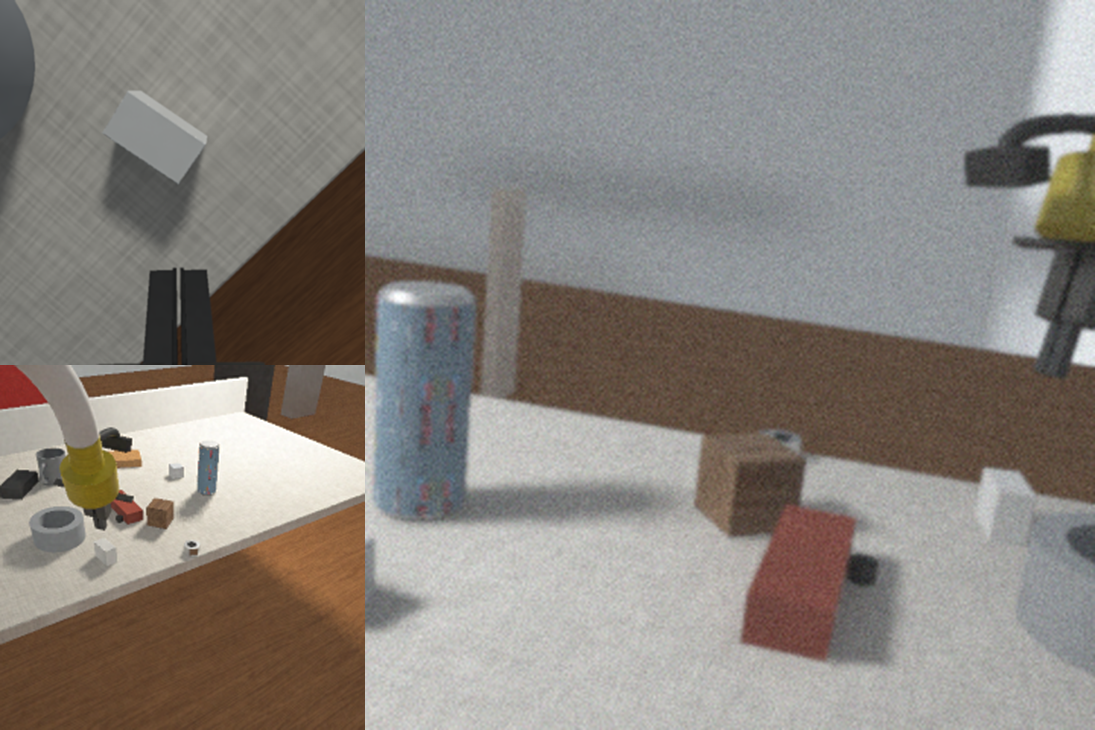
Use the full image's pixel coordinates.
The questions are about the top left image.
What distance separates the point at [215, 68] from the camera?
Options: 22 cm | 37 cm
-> 22 cm
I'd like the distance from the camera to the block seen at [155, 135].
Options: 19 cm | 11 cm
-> 19 cm
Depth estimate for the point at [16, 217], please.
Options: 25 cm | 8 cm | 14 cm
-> 25 cm
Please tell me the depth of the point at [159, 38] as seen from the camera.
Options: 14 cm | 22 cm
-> 22 cm
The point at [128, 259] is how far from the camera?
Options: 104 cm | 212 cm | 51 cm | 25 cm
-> 25 cm
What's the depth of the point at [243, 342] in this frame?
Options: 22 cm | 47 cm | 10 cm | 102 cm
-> 102 cm
